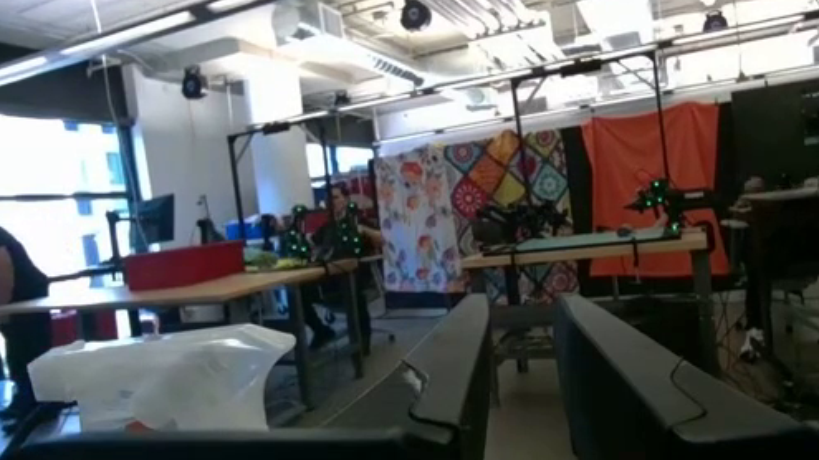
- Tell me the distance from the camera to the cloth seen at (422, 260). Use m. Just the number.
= 5.27
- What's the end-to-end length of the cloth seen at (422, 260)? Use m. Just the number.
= 1.34
